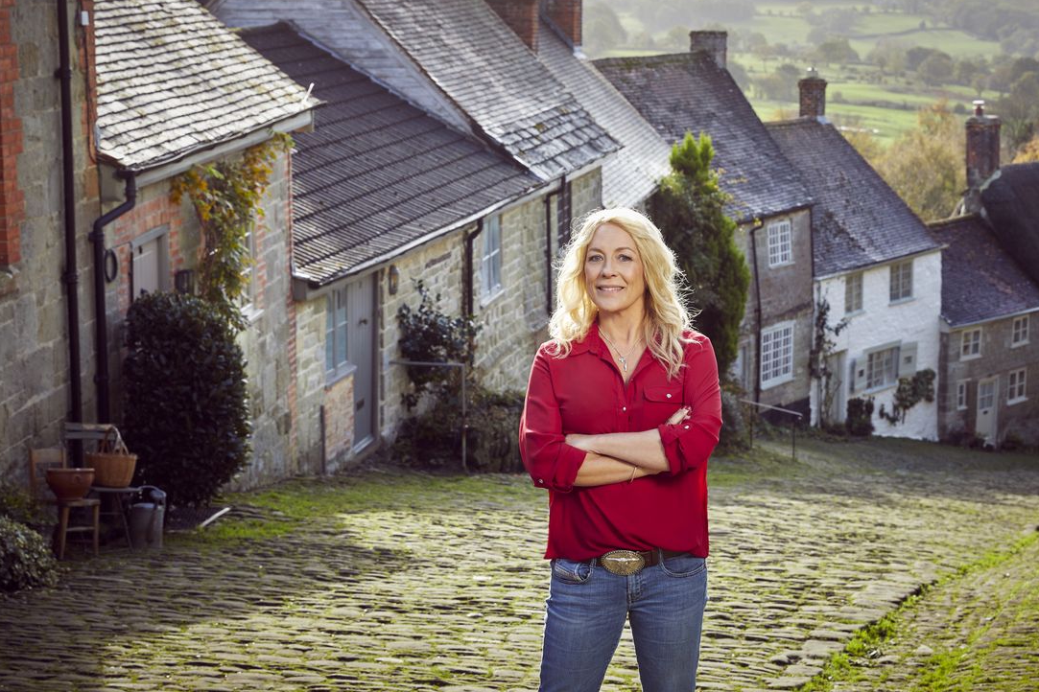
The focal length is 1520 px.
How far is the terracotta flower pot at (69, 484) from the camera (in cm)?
1009.4
